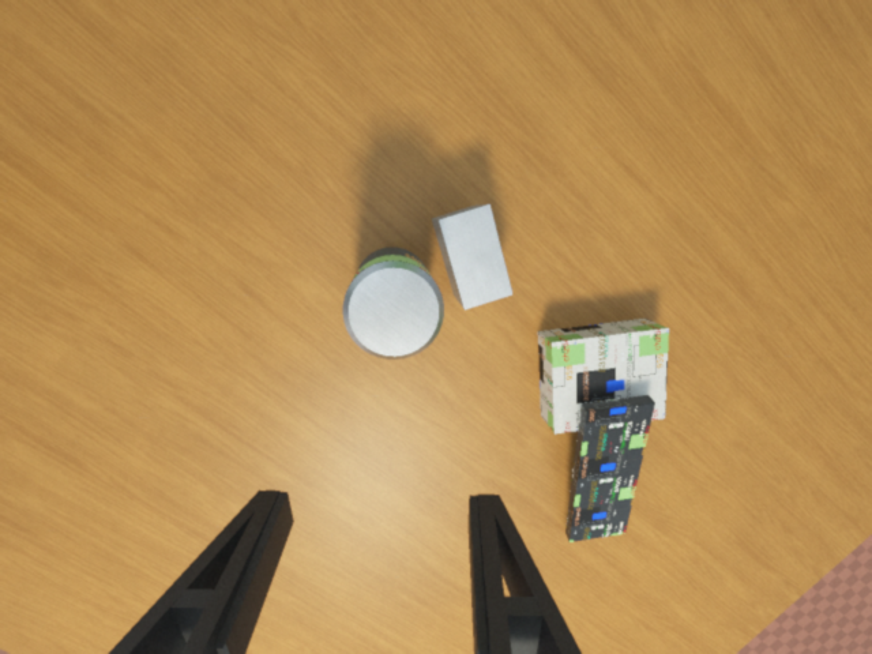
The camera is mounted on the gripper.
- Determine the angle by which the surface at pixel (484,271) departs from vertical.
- 90 degrees
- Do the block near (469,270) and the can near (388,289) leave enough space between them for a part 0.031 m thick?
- no
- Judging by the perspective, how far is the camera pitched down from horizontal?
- 74 degrees
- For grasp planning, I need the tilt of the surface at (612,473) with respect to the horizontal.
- 15 degrees
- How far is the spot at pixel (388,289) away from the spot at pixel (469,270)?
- 0.087 m
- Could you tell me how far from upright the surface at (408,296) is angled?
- 90 degrees
